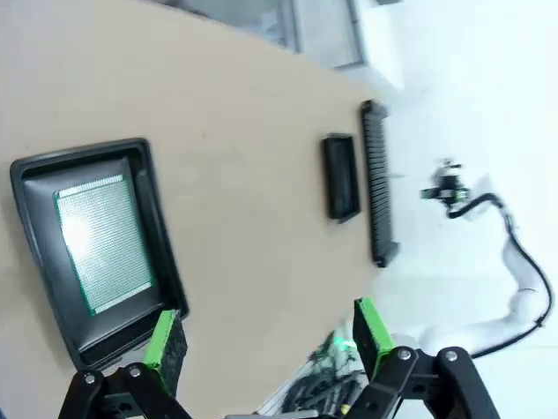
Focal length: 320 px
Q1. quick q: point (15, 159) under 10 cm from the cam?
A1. No.

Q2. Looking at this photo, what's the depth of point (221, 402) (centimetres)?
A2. It's roughly 37.8 cm from the lens.

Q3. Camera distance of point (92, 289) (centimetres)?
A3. Somewhere near 25.3 cm.

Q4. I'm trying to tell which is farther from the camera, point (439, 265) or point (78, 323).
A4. It's point (439, 265).

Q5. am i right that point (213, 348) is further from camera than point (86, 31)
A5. Yes.

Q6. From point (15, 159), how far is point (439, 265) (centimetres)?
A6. That's roughly 212.1 cm.

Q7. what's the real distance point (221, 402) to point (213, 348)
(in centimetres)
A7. It comes to 8.7 cm.

